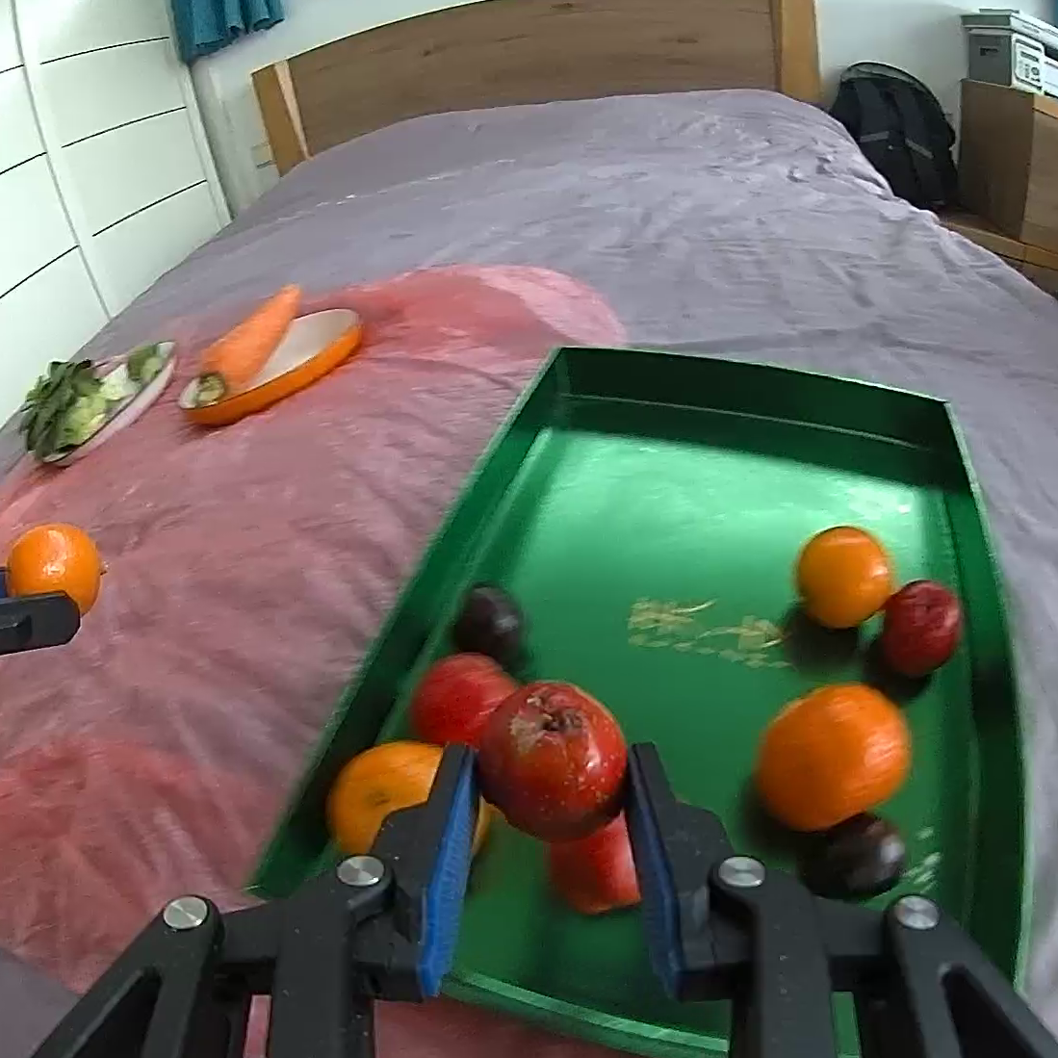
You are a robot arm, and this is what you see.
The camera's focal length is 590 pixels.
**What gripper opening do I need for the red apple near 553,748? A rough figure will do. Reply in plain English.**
It measures about 27 mm.

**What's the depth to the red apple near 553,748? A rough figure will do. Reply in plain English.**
Looks like 103 mm.

